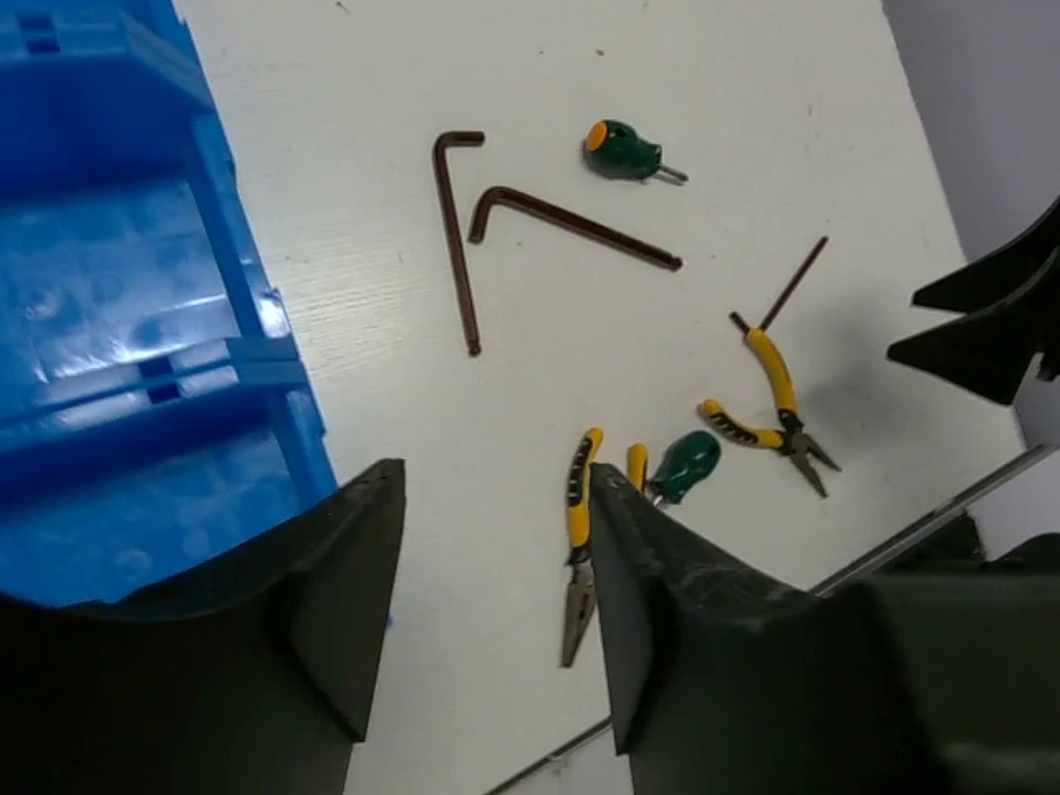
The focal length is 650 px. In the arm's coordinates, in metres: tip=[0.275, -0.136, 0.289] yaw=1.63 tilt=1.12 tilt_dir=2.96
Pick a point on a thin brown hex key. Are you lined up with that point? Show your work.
Thin brown hex key: at (457, 136)
Going straight down, the gripper lands at: (316, 502)
Gap right in the picture ≈ 0.080 m
Gap up in the picture ≈ 0.256 m
Picture right, in the arm's axes = (cos(yaw), sin(yaw)) = (cos(1.63), sin(1.63)) = (-0.059, 0.998)
Picture up, in the arm's axes = (-sin(yaw), cos(yaw)) = (-0.998, -0.059)
Move = gap right × picture right + gap up × picture up = 0.080 × (-0.059, 0.998) + 0.256 × (-0.998, -0.059) = (-0.260, 0.065) m
Goal = tip + move = (0.275, -0.136) + (-0.260, 0.065) = (0.015, -0.071) m
Length of the move = √((-0.260)² + 0.065²) = 0.268 m
Lined up (within 0.02 m)? 0.268 ≥ 0.02, so no
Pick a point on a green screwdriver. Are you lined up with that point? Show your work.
Green screwdriver: at (616, 153)
Going straight down, the gripper lands at: (316, 502)
Gap right in the picture ≈ 0.199 m
Gap up in the picture ≈ 0.262 m
Picture right, in the arm's axes = (cos(yaw), sin(yaw)) = (cos(1.63), sin(1.63)) = (-0.059, 0.998)
Picture up, in the arm's axes = (-sin(yaw), cos(yaw)) = (-0.998, -0.059)
Move = gap right × picture right + gap up × picture up = 0.199 × (-0.059, 0.998) + 0.262 × (-0.998, -0.059) = (-0.273, 0.183) m
Goal = tip + move = (0.275, -0.136) + (-0.273, 0.183) = (0.002, 0.047) m
Length of the move = √((-0.273)² + 0.183²) = 0.329 m
Lined up (within 0.02 m)? 0.329 ≥ 0.02, so no
